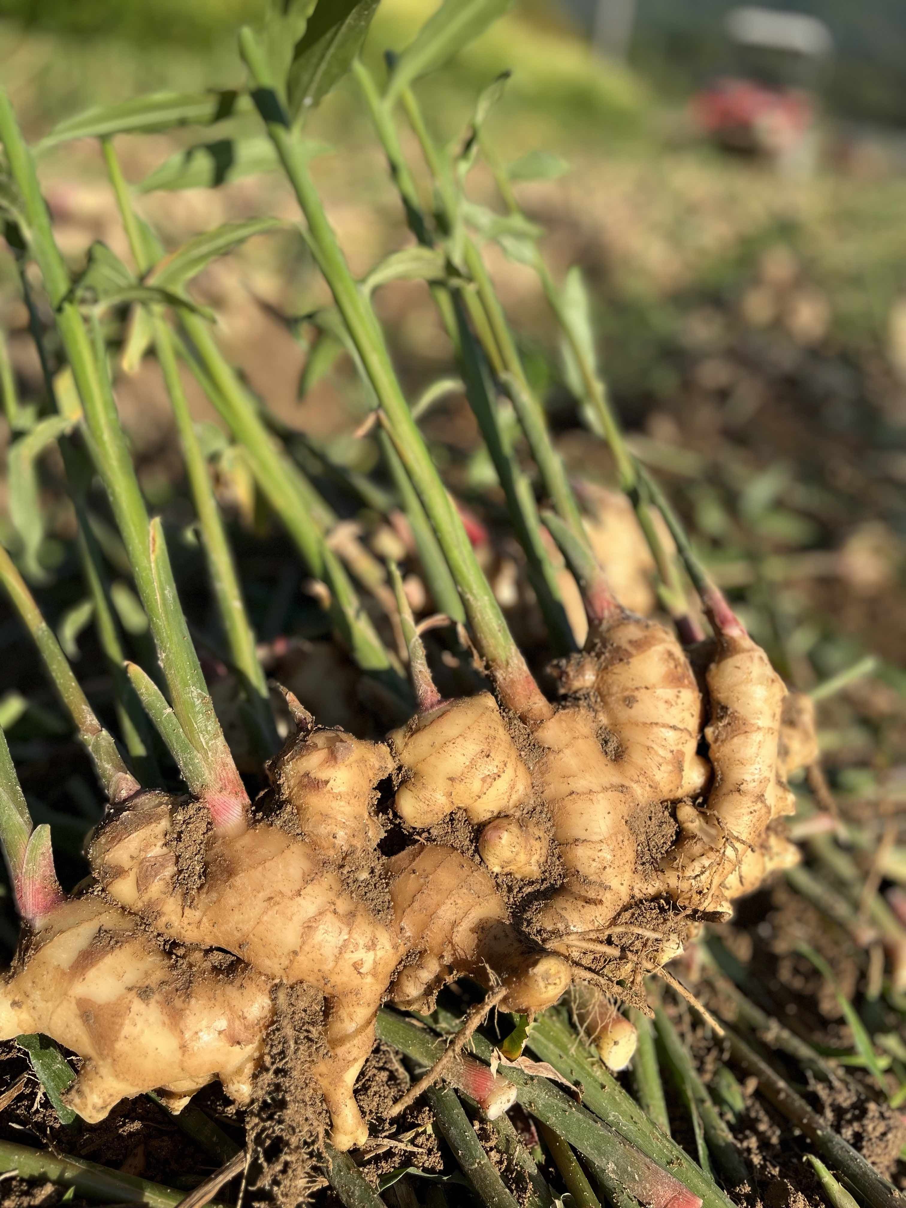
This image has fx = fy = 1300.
1. For this image, determine the depth of the surface at column 183, row 949. Give it in centimetres. Use a full sentence.
Seen from the camera, the surface at column 183, row 949 lies at a depth of 42.5 centimetres.
2. If you measured from the camera, would the thin root located at column 449, row 1051 or the green leaf located at column 147, row 116 be closer? Use a full sentence.
When the thin root located at column 449, row 1051 and the green leaf located at column 147, row 116 are compared by distance to the camera, the closer is the thin root.
3. Estimate the distance between the camera and the ginger finger located at column 263, row 925. Give it in centimetres. Use a full sentence.
The z-distance from the camera to the ginger finger located at column 263, row 925 is 41.3 centimetres.
4. What depth does the camera see the surface at column 294, row 893 at, in centimetres? Use a full sentence.
The surface at column 294, row 893 appears at a camera distance of 41.6 centimetres.
5. In terms of distance to the camera, which is greater: the green stem located at column 394, row 405 or the surface at column 774, row 991? Use a full sentence.
Between the green stem located at column 394, row 405 and the surface at column 774, row 991, the object deeper in the scene is the surface at column 774, row 991.
6. the depth at the surface at column 108, row 868, in centimetres? Use a full sentence.
The range from the camera to the surface at column 108, row 868 is 42.2 centimetres.
